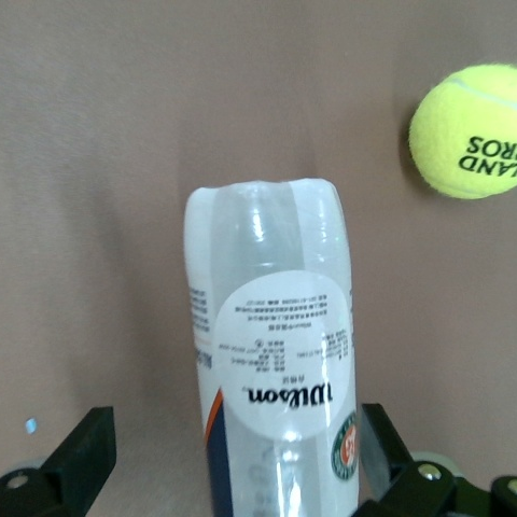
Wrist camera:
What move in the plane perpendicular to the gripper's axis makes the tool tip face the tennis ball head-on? 11.3 cm right / 11.7 cm up.
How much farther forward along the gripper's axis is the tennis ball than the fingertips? ~4.3 cm.
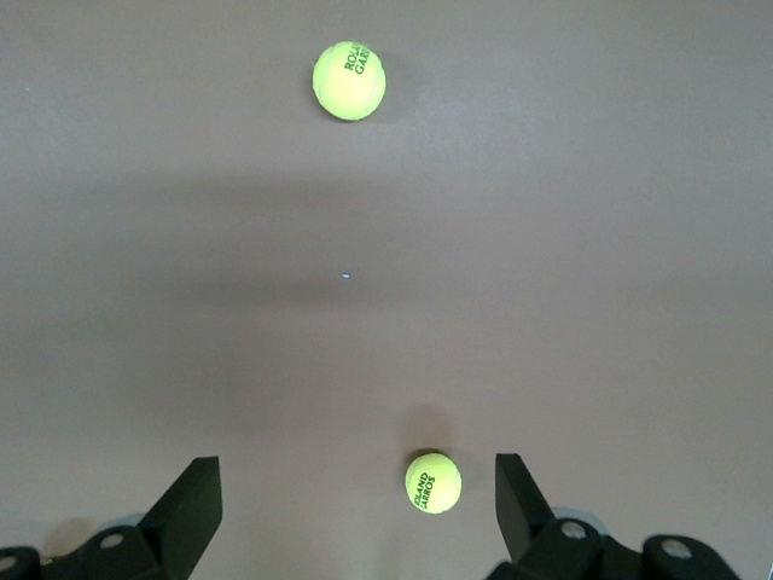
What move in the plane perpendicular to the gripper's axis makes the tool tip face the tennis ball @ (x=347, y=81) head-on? 2.4 cm left / 21.8 cm up.
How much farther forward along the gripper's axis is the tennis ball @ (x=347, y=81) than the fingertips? ~28.3 cm.
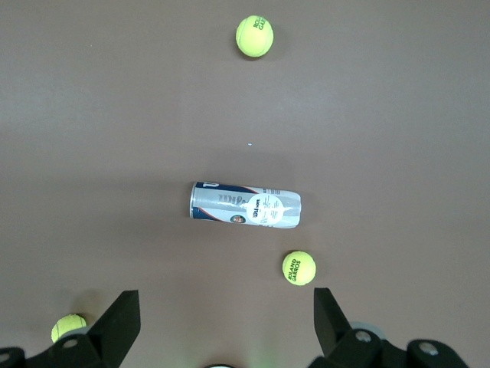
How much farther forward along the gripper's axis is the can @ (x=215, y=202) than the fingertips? ~39.4 cm.
